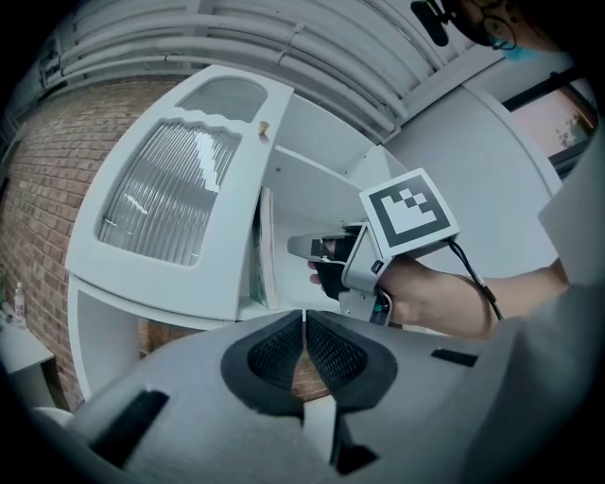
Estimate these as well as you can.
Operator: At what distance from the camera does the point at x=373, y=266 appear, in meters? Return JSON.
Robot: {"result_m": 0.103}
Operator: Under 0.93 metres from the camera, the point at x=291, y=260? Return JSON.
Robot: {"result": true}
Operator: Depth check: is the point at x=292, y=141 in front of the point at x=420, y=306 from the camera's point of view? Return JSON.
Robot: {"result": false}
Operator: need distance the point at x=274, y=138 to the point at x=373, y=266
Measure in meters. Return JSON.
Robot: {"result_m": 0.291}
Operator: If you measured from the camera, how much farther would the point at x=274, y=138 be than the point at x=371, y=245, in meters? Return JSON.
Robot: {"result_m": 0.139}
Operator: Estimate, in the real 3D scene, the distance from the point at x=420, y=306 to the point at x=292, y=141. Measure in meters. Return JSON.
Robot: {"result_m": 0.677}
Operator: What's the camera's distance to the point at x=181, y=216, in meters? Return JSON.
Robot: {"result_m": 0.160}
